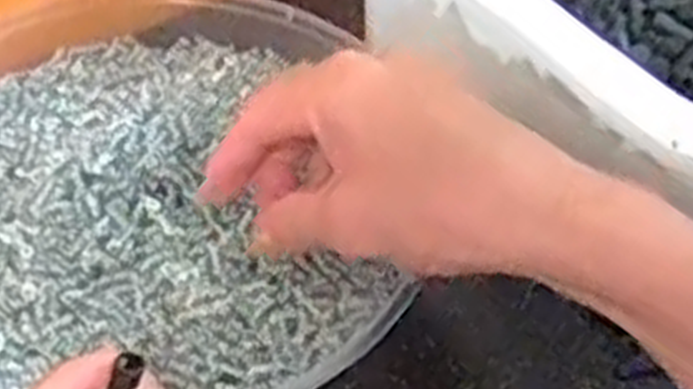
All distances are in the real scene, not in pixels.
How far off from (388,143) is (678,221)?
0.097 meters

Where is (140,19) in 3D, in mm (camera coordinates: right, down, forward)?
(-97, -83, 546)

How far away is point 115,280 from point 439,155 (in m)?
0.143

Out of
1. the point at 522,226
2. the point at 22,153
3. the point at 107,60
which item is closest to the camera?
the point at 522,226

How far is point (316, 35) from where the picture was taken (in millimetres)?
544

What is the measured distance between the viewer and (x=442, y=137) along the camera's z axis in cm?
38.4

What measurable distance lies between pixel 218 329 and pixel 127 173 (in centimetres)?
7.4

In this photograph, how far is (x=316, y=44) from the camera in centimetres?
54.6

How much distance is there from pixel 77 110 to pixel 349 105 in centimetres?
14.9

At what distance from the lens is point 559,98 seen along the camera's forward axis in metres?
0.445

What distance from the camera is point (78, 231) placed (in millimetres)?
449

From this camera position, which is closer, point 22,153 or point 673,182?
point 673,182

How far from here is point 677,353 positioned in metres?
0.370

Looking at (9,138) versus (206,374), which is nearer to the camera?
(206,374)

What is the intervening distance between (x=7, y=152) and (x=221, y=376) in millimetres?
141

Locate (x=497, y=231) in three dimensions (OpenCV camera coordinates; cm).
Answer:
(4.9, 1.2, 37.2)

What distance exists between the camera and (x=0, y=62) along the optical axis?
0.535 m

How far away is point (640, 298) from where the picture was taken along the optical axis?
363 millimetres

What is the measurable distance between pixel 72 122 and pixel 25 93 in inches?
1.67

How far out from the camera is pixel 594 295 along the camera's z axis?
0.370 m

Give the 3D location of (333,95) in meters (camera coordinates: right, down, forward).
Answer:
(-0.005, -0.034, 0.399)

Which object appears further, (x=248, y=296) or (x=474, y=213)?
(x=248, y=296)

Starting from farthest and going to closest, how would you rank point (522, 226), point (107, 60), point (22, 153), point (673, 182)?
point (107, 60) > point (22, 153) > point (673, 182) > point (522, 226)
